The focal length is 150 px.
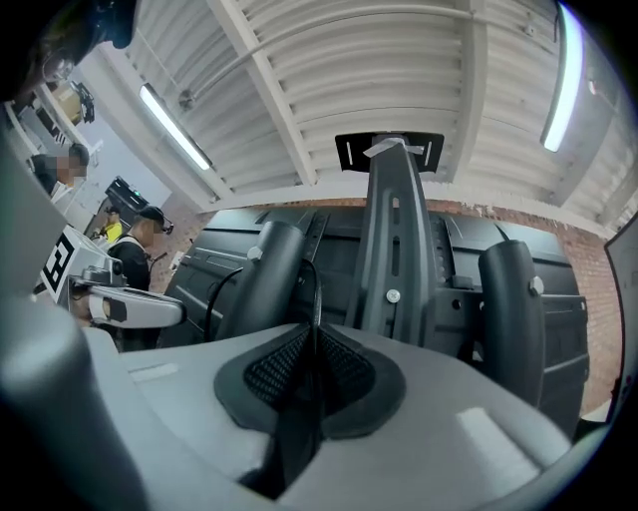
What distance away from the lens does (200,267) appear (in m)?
0.210

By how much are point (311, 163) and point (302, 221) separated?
1359 mm

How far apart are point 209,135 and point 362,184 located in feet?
5.676

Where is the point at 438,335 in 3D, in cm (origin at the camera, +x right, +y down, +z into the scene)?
(9.6, 6.8, 9.4)

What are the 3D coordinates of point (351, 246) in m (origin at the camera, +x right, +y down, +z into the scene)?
(0.056, -0.011, 0.265)

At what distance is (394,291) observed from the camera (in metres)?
0.120

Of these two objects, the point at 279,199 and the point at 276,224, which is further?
the point at 279,199

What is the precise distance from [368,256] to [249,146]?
1.760 metres

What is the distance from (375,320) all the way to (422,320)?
4.0cm

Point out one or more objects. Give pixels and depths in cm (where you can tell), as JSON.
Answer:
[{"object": "black metal screen stand", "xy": [399, 231], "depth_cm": 14.8}, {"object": "thin black cable", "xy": [317, 280]}]

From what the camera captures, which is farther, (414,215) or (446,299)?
(414,215)

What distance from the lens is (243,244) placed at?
1.133 feet

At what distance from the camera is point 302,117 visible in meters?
1.015

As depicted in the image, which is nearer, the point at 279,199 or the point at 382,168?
the point at 382,168

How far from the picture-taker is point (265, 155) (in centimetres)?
136.0

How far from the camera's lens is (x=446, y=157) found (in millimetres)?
947

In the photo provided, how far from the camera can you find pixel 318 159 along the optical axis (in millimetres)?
1363

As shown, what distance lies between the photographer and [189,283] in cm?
19.8
